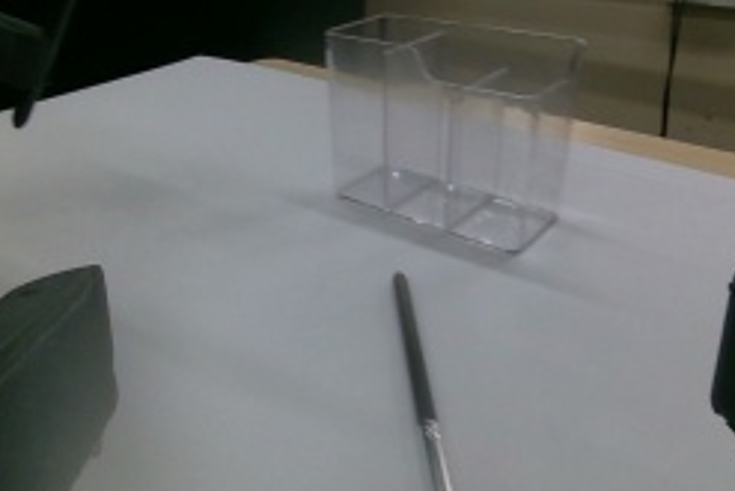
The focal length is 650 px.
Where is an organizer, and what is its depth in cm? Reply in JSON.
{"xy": [450, 90], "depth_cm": 31.7}
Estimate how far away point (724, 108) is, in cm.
136.8
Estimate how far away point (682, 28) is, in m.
1.346
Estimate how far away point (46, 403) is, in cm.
7.3
